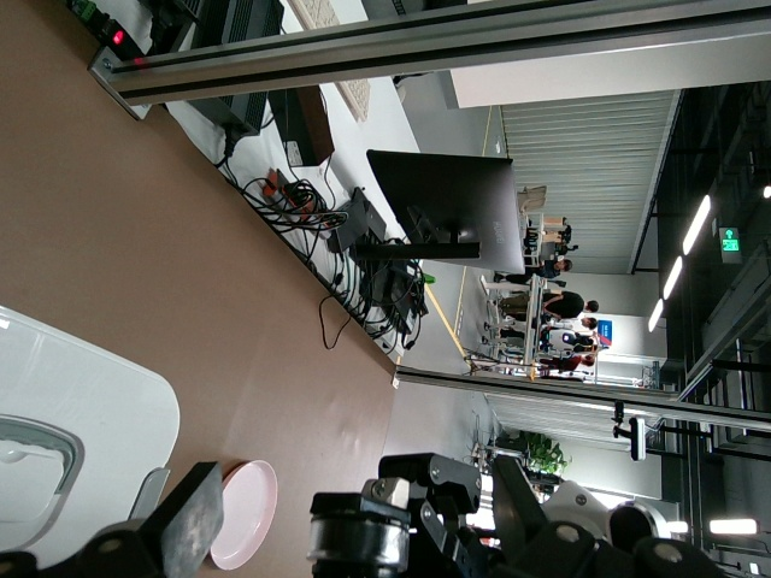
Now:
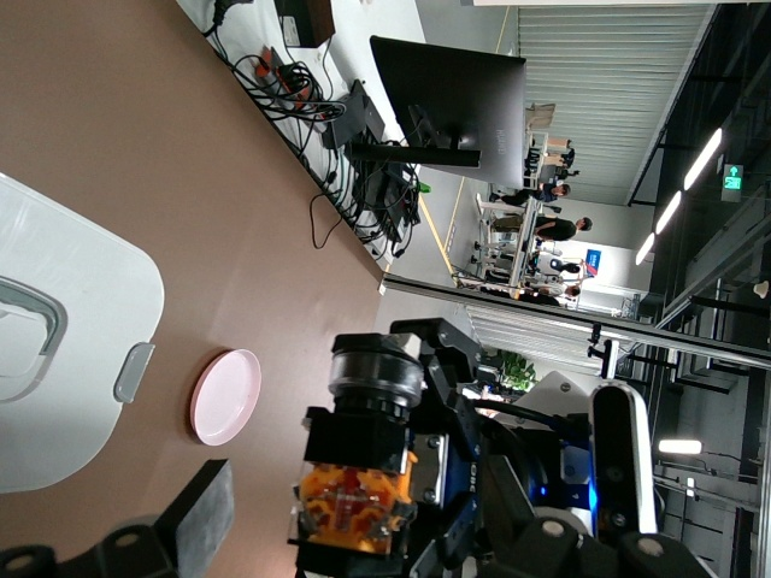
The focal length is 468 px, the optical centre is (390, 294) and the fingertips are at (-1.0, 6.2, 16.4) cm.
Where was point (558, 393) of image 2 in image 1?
[574, 507]
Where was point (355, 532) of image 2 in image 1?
out of view
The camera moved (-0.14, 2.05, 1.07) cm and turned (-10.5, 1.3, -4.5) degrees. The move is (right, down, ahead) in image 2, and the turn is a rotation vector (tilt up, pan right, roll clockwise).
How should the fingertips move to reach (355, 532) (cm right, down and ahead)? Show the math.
Same point in image 1: out of view, so can't triangulate
Depth: about 14.8 cm
Right of the camera = (x - centre x) * depth / focal length = (355 - 390) * 14.8 / 468 = -1.1 cm
Down from the camera = (y - centre y) * depth / focal length = (532 - 294) * 14.8 / 468 = 7.5 cm
Offset = (right, down, depth) - fingertips = (-1.1, 7.5, 14.8) - (-1.0, 6.2, 16.4) = (-0.1, 1.3, -1.6) cm
Between the fingers? maybe
